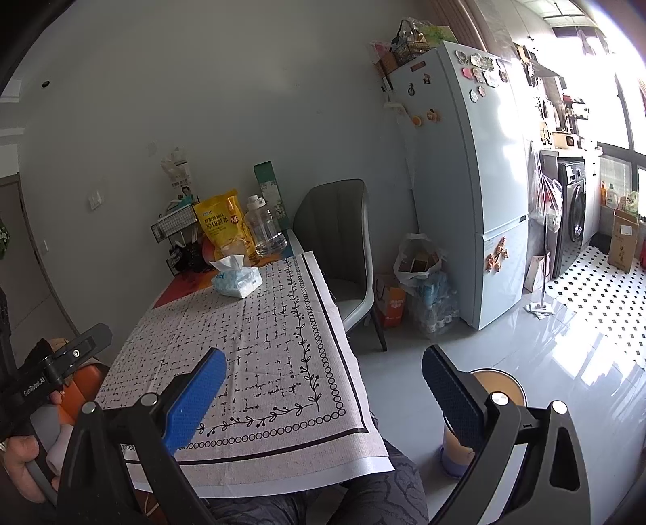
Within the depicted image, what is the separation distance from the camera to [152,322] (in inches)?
27.56

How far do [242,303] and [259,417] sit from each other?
1.246ft

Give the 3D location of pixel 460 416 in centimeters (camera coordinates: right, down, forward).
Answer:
(5.0, 5.1, 7.0)

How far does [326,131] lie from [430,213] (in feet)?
2.328

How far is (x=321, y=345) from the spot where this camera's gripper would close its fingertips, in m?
0.304

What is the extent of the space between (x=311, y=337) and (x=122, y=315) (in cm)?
151.6

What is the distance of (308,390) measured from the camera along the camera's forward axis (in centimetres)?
33.9

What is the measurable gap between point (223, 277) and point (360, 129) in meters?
1.033

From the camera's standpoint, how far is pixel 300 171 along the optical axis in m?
1.191

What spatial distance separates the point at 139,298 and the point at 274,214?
99.0cm

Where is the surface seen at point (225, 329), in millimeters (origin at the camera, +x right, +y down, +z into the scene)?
(-230, 124, 549)

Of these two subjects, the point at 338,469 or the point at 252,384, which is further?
the point at 252,384

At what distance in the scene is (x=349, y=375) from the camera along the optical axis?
355 millimetres

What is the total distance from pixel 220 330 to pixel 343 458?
0.424m

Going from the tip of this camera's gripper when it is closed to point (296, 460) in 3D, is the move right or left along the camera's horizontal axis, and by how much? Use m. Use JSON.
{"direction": "left", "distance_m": 0.033}

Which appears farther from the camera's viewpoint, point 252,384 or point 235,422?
point 252,384

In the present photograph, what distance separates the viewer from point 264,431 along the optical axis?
288mm

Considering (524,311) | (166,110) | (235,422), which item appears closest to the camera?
(235,422)

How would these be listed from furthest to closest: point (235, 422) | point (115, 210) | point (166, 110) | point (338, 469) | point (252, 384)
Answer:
point (115, 210) → point (166, 110) → point (252, 384) → point (235, 422) → point (338, 469)

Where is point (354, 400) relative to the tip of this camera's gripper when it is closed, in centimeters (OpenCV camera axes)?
(4.3, 13.2, 18.2)

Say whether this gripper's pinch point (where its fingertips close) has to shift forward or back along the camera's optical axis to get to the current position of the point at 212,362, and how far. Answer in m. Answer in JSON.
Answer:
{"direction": "back", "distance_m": 0.030}

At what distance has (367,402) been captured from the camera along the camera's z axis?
0.325m

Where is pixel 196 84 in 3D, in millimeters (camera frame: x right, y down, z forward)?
(-665, -1009, 875)

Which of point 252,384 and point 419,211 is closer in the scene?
point 252,384

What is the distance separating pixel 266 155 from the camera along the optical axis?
3.678ft

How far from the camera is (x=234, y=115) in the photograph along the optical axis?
39.38 inches

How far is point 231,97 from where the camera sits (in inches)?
37.56
